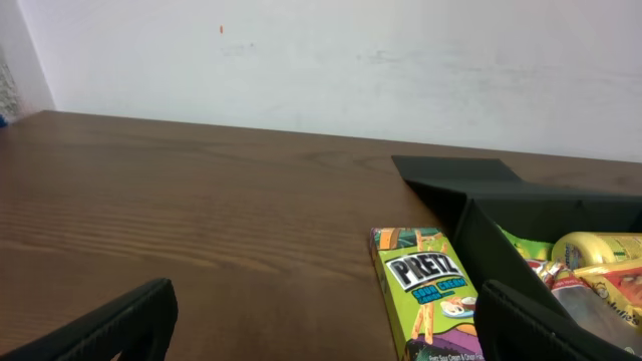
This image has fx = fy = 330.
Hey, is the yellow pack at <614, 279> within 20 centimeters of your fingertips right now?
no

